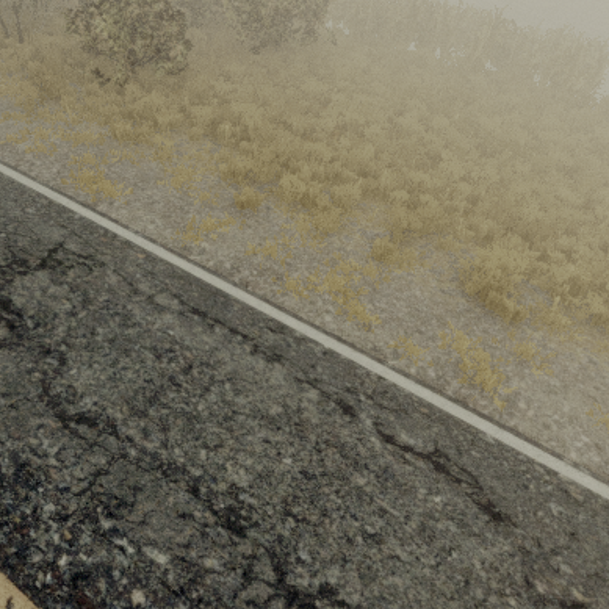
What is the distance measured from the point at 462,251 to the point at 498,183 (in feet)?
9.59

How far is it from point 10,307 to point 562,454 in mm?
6100

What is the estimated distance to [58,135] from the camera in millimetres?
8551

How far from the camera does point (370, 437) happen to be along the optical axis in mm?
5172

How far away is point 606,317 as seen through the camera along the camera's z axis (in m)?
7.30

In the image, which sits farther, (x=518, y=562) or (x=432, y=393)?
(x=432, y=393)

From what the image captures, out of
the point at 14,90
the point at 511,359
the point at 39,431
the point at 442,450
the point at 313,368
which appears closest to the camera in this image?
the point at 39,431

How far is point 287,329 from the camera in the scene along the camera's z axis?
6040mm

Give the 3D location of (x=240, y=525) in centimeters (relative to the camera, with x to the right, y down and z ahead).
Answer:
(-54, 173, 430)

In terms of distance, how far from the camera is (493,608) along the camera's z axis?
4.30m

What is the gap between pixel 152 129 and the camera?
30.1ft

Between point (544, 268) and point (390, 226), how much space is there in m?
2.32

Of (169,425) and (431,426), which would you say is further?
(431,426)

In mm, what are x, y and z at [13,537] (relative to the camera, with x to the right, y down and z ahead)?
(-2185, 1709, 3876)

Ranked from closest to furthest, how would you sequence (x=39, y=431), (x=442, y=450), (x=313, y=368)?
(x=39, y=431) → (x=442, y=450) → (x=313, y=368)

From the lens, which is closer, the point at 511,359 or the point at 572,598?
the point at 572,598

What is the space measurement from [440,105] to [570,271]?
20.3 feet

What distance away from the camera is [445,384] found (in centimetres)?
607

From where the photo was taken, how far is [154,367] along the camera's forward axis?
17.1 feet

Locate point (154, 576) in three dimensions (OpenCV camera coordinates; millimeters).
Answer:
(-1116, 1950, 3911)

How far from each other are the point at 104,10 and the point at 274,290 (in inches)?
318

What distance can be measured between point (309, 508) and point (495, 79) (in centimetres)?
1510

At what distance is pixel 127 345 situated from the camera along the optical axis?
535 cm
